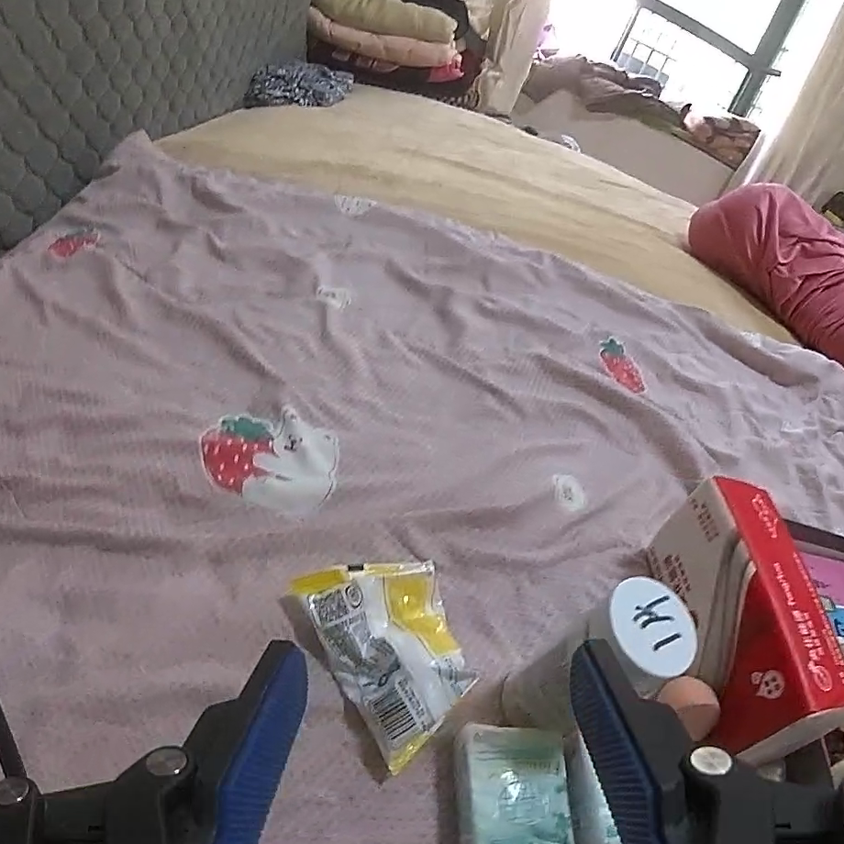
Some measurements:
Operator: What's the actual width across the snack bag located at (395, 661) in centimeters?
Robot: 6.2
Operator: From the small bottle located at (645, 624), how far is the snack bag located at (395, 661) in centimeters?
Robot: 11.6
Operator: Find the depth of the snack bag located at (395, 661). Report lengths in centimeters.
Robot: 25.8
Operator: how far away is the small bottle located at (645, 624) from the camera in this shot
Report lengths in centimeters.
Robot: 22.4
